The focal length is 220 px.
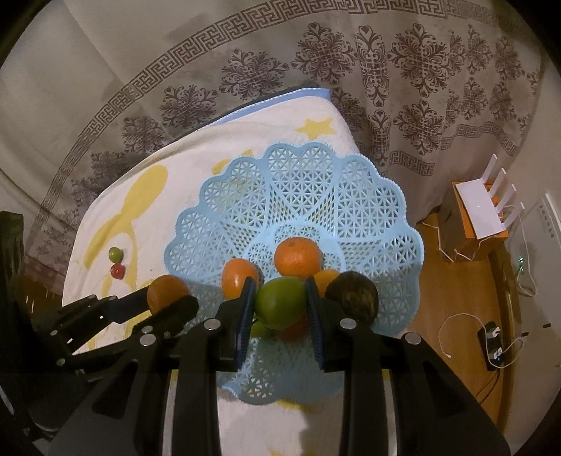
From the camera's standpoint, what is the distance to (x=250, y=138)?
0.291 m

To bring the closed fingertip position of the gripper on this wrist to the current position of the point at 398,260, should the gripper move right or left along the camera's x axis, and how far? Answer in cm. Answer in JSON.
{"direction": "right", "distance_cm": 8.4}

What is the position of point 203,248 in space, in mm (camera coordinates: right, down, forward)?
(-76, 18, 211)

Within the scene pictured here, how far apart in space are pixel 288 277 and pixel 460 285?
3.049 ft

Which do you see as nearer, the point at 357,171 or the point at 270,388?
the point at 270,388

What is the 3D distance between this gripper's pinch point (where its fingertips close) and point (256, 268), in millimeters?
63

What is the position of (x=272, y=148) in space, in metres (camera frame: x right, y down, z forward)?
(-0.005, -0.078, 0.196)

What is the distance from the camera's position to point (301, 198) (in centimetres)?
21.2

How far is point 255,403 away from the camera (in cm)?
10.6

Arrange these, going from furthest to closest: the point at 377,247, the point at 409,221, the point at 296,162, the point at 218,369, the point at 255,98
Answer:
the point at 409,221, the point at 255,98, the point at 296,162, the point at 377,247, the point at 218,369

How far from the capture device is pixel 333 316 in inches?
3.31

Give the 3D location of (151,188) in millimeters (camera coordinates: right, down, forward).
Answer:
(-251, -83, 370)

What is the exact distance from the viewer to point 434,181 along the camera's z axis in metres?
0.583

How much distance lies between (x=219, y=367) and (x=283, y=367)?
9.9 centimetres

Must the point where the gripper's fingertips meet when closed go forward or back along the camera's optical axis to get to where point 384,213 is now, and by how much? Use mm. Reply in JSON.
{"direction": "forward", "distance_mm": 24}

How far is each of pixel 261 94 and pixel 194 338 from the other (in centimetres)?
45.6

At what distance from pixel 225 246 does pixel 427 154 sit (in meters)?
0.473

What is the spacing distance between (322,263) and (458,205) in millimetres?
725

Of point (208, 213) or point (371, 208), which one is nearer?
point (371, 208)

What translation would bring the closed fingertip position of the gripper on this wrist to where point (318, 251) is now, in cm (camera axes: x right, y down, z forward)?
(3.1, -2.0, 4.0)

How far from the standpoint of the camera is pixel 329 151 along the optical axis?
17.5cm

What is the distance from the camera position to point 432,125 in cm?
31.7

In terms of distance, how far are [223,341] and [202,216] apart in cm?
16.2

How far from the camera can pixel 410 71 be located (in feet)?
0.835

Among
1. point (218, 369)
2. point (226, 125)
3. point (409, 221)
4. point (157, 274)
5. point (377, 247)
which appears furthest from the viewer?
point (409, 221)

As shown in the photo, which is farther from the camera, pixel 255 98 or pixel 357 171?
pixel 255 98

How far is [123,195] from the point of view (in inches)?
16.39
